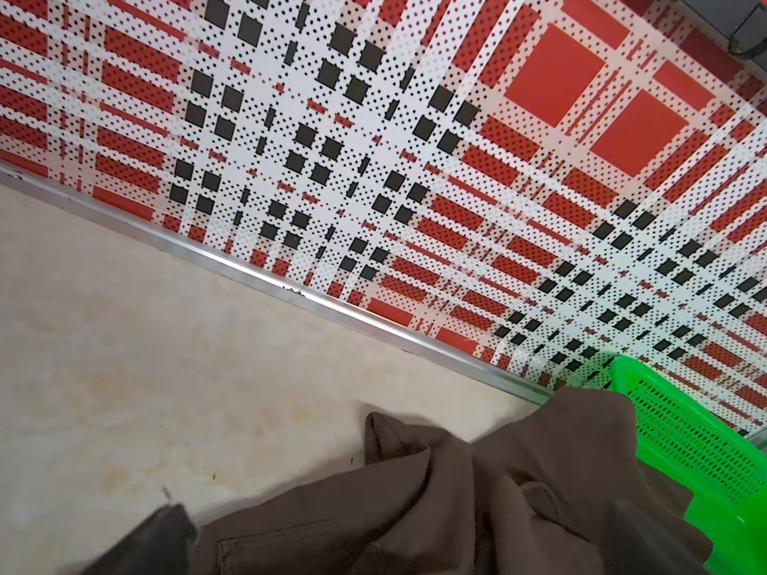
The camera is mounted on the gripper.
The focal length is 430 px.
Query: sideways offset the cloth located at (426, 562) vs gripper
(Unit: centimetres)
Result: 2.8 cm right, more or less.
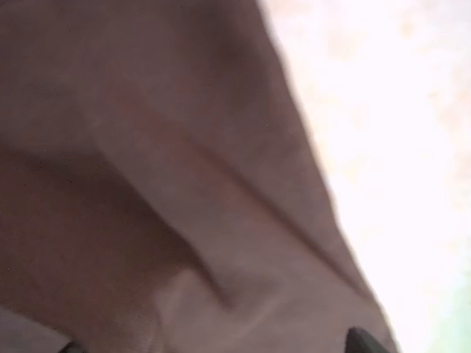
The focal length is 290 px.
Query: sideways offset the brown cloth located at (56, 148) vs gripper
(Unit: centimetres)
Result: 7.9 cm left, more or less.
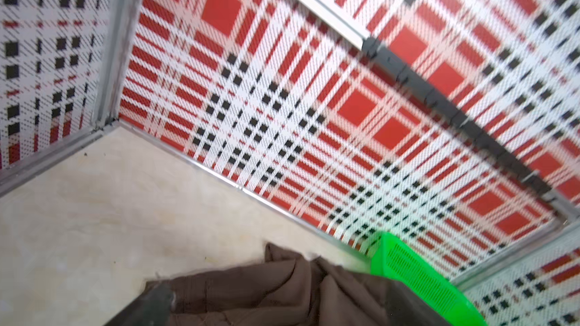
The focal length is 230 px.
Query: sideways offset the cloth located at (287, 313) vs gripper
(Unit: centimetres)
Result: 1.9 cm right, more or less.
